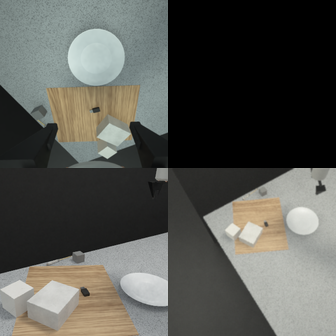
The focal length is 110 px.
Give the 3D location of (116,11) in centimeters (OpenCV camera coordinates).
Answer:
(8.5, -19.2, 29.6)

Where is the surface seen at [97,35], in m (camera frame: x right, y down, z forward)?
(0.037, -0.133, 0.313)

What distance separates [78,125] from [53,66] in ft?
0.835

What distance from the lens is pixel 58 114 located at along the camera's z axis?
0.454 m

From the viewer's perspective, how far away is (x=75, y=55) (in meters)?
0.343

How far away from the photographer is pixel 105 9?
11.69 inches

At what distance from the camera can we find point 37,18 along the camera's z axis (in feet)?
1.048

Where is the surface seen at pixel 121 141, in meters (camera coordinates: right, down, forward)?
(0.146, 0.221, 0.431)

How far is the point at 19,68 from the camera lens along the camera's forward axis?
15.17 inches

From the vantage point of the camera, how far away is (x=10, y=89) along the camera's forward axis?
0.421m

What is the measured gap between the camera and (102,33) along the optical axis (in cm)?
30.9

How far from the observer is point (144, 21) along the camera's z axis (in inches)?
11.78

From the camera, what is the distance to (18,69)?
38.8 centimetres
